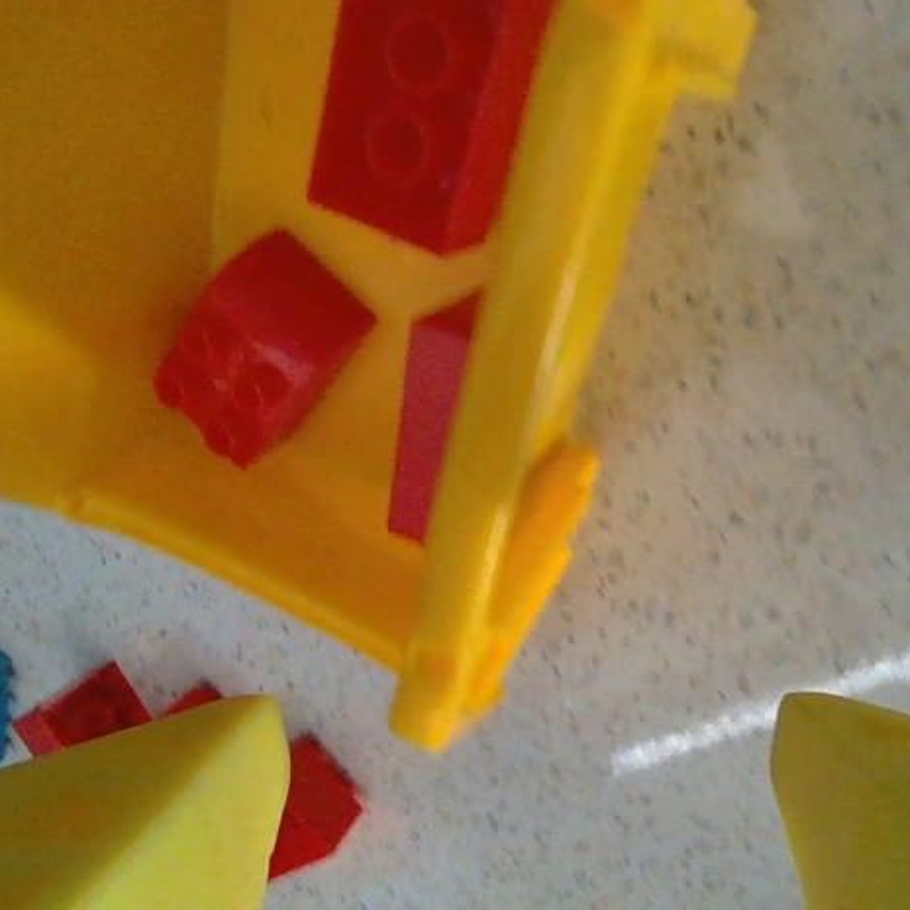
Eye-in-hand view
- need to line up on the yellow container @ (534,261), how much each way
Give it in cm.
- Right: 0.0 cm, up: 5.3 cm
- I need the approach-axis distance from the fingertips to the yellow container @ (534,261). Give it in cm.
- 1.5 cm
